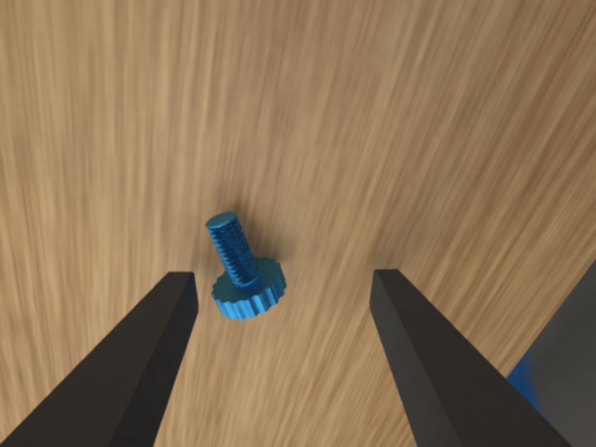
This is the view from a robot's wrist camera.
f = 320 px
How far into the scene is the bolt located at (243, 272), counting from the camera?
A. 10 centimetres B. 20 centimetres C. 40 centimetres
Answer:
A
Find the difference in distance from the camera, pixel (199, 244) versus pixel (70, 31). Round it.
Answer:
3 centimetres
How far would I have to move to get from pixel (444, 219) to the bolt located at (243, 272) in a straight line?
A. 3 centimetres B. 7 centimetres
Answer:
B
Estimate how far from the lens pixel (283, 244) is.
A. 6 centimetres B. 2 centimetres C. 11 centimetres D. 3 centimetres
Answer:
C
